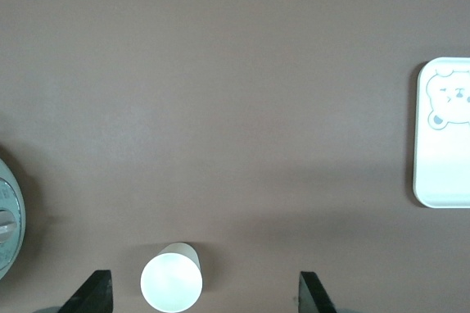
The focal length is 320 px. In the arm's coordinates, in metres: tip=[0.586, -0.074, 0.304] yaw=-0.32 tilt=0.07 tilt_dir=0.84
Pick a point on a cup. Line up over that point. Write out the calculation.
Cup: pixel (170, 277)
Where the gripper would land: (213, 205)
Offset right in the image ≈ -0.053 m
Offset up in the image ≈ -0.076 m
Image right, in the arm's axes = (cos(yaw), sin(yaw)) = (cos(-0.32), sin(-0.32)) = (0.949, -0.315)
Image up, in the arm's axes = (-sin(yaw), cos(yaw)) = (0.315, 0.949)
Move = offset right · image right + offset up · image up = -0.053 · (0.949, -0.315) + (-0.076) · (0.315, 0.949) = (-0.074, -0.055) m
Target = tip + move = (0.586, -0.074) + (-0.074, -0.055) = (0.512, -0.129) m
Distance to move = √((-0.074)² + (-0.055)²) = 0.092 m
Lined up before moving (within 0.02 m)? 0.092 ≥ 0.02, so no
